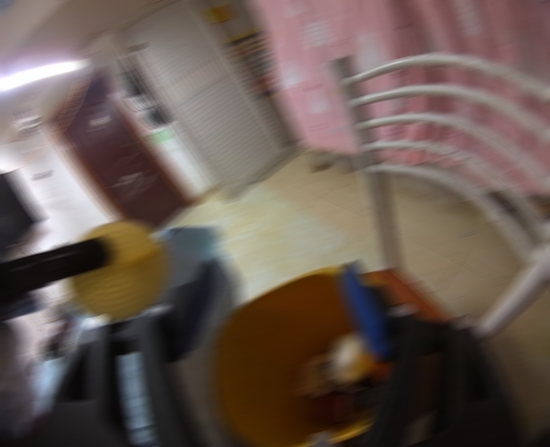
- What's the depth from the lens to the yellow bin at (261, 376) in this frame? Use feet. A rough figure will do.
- 1 ft
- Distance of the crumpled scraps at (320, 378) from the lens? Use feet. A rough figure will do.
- 1 ft
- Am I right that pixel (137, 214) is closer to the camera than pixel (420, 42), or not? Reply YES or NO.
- NO
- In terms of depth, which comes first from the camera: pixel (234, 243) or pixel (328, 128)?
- Pixel (328, 128)
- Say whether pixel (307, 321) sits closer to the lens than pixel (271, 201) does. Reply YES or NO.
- YES
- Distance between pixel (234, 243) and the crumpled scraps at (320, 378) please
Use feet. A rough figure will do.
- 4 ft
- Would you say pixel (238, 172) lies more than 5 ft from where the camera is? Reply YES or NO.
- YES
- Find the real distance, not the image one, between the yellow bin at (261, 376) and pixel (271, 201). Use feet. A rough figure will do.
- 5 ft
